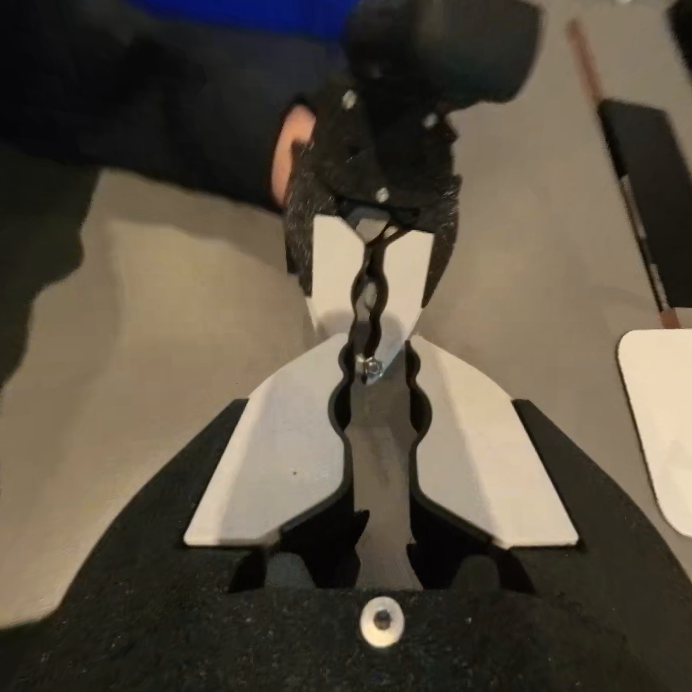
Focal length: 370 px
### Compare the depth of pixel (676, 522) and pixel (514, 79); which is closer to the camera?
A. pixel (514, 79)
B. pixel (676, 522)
A.

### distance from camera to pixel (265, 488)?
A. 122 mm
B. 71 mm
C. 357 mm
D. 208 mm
B.

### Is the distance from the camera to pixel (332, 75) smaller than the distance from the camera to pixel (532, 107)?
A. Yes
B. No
A.

